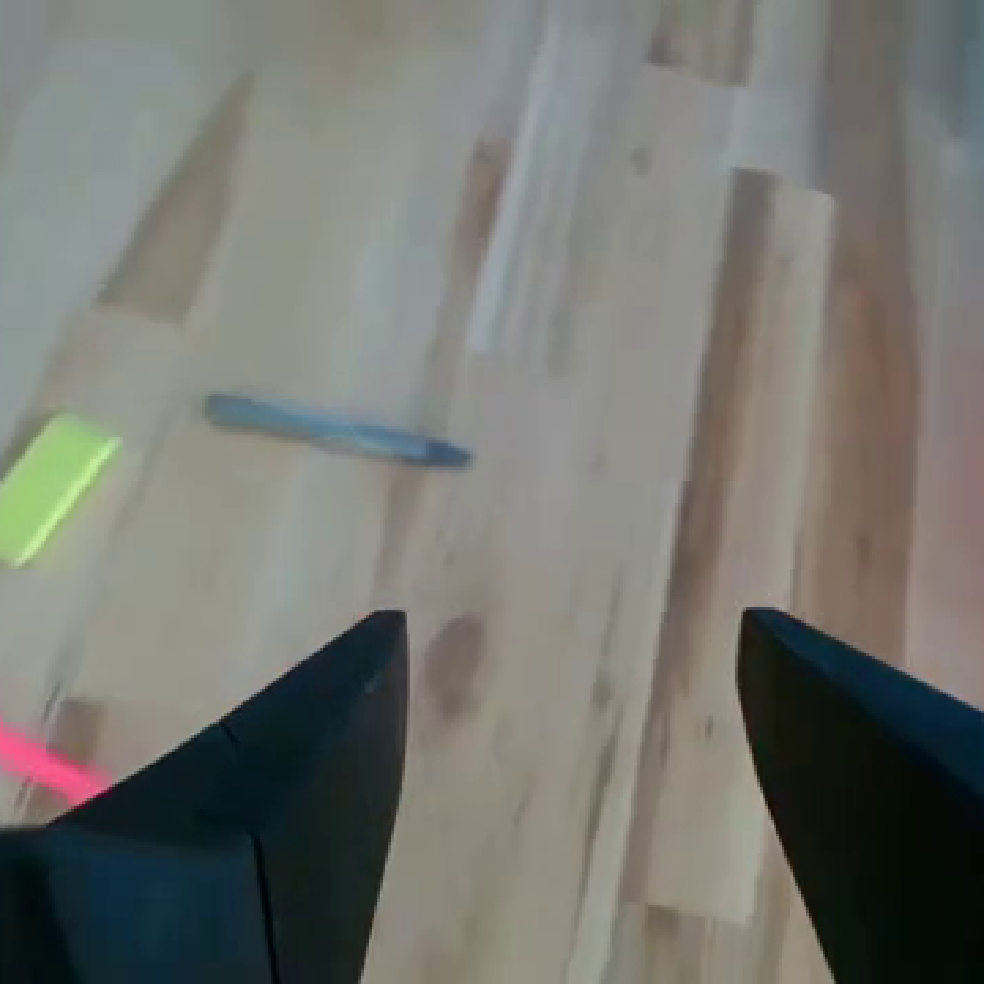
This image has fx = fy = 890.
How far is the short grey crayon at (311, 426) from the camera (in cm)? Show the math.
True size ≈ 9.2 cm
Edges: (203, 404), (471, 459)
Size in the image = √((471 - 203)² + (459 - 404)²) = 274 px
Distance = focal length · true size / size in the image = 890 · 9.2 / 274 = 29.9 cm
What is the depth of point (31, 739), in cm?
25.7
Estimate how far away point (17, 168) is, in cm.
31.1
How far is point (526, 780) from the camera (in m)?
0.277
